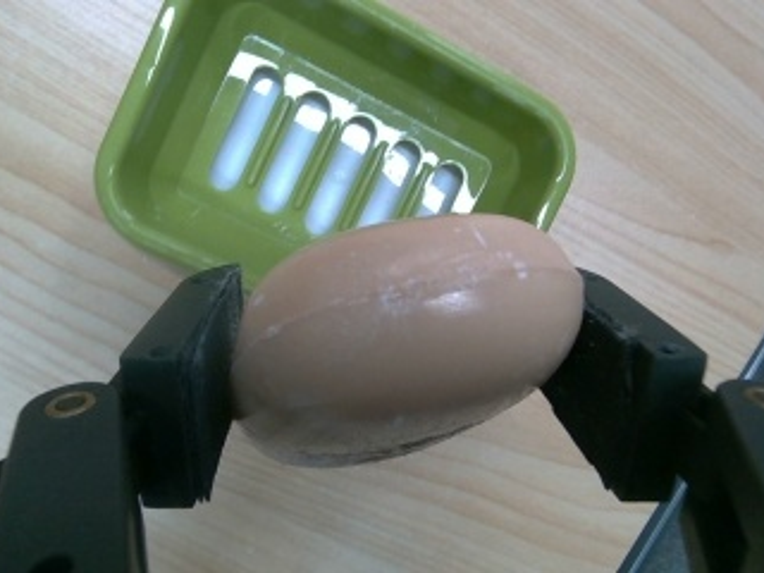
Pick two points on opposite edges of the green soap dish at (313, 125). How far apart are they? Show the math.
Real size ≈ 13.5 cm
Edge pixels: (103, 143), (571, 143)
Apparent size = 571 - 103 = 468 px
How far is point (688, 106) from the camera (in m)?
0.199
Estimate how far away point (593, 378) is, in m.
0.084
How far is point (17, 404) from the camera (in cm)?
18.3
